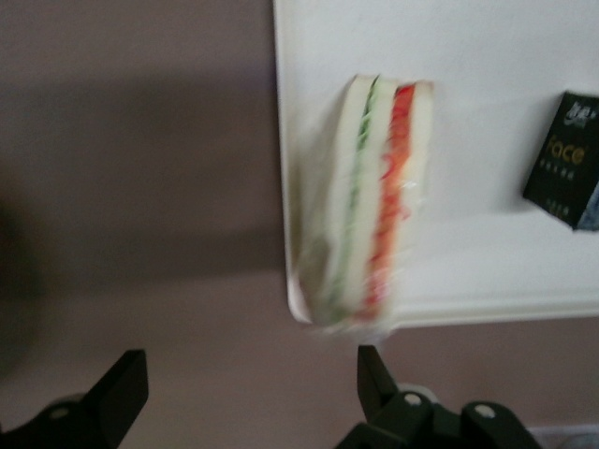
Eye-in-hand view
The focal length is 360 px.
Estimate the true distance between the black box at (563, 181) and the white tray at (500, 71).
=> 0.079 m
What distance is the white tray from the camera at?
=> 0.224 m
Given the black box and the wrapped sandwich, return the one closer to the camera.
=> the wrapped sandwich
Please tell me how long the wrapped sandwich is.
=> 0.145 m
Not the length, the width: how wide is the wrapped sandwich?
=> 0.053 m
